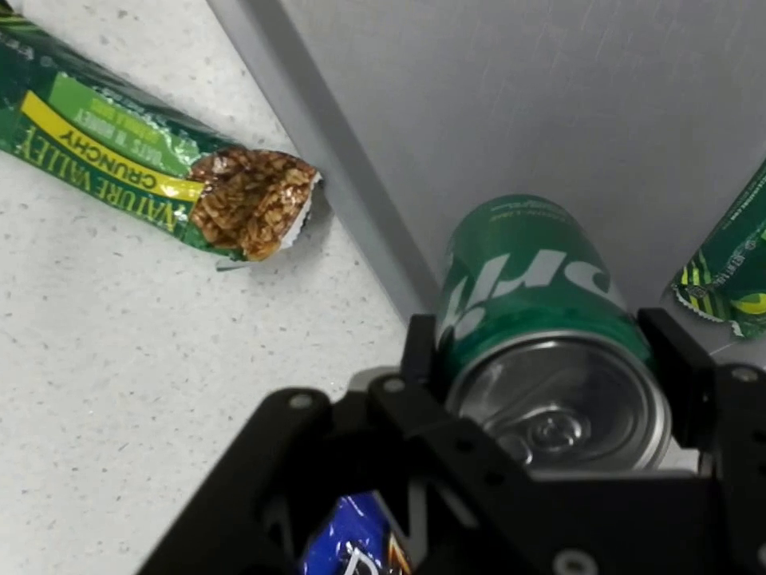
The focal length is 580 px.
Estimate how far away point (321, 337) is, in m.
0.264
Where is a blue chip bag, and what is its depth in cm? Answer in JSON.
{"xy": [355, 548], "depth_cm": 26.3}
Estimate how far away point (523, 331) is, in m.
0.135
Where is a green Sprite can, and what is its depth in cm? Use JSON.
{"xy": [542, 346], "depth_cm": 13.4}
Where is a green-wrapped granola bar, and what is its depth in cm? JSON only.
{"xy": [21, 94], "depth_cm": 20.1}
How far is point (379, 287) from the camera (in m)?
0.257
